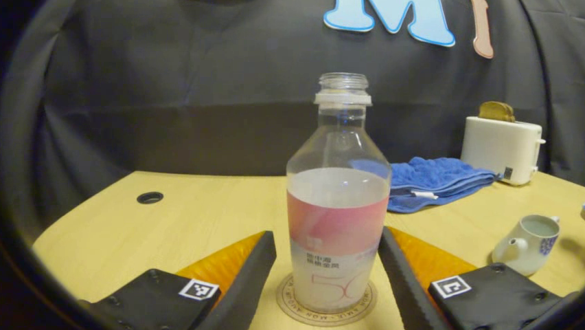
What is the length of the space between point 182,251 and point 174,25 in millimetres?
536

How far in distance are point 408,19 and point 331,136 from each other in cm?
56.1

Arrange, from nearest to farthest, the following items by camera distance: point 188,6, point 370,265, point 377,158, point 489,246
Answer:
point 377,158 < point 370,265 < point 489,246 < point 188,6

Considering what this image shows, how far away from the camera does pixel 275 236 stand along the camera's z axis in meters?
0.294

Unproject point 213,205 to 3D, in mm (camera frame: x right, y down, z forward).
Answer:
(-145, 86, 377)

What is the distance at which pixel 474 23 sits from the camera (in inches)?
15.02

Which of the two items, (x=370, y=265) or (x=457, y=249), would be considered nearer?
(x=370, y=265)

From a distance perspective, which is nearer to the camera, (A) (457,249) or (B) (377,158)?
(B) (377,158)

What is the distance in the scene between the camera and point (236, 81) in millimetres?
435

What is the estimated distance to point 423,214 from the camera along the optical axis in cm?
31.6

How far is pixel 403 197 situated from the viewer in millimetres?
347

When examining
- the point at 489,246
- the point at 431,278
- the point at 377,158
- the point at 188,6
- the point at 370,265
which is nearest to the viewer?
the point at 431,278

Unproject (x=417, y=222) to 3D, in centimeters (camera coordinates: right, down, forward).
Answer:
(19.1, 11.1, 29.7)

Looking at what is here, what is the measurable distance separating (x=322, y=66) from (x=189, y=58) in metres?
0.311

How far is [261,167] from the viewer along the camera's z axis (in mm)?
508

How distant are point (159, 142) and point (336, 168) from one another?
0.511m

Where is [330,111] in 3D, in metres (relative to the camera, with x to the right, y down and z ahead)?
(0.020, -0.033, 0.114)

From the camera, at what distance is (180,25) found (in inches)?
14.78

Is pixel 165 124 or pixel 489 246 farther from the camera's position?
pixel 165 124

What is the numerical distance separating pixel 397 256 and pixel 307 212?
2.36 inches

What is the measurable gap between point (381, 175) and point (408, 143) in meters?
0.473

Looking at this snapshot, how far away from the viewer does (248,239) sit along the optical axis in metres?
0.141

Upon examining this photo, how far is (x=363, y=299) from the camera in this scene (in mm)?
164
